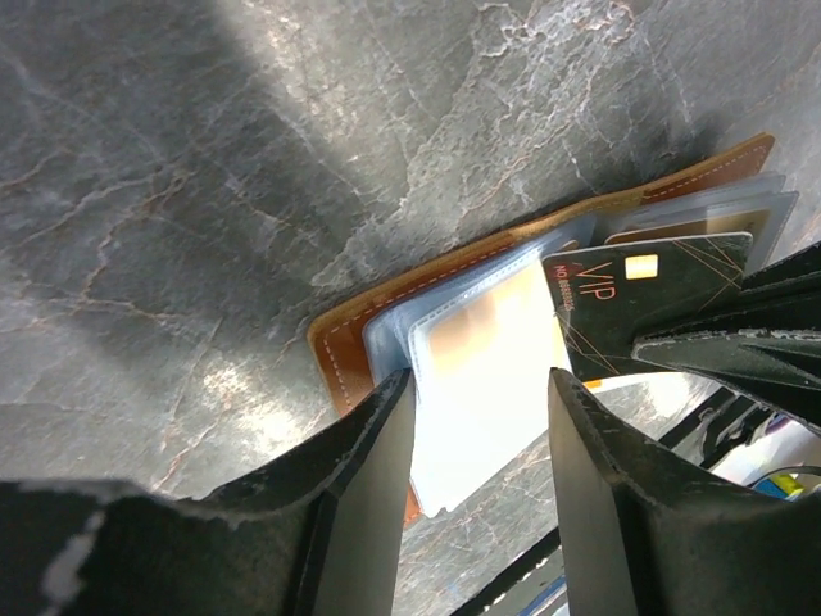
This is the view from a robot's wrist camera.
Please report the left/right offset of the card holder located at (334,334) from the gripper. left by 3.5 centimetres
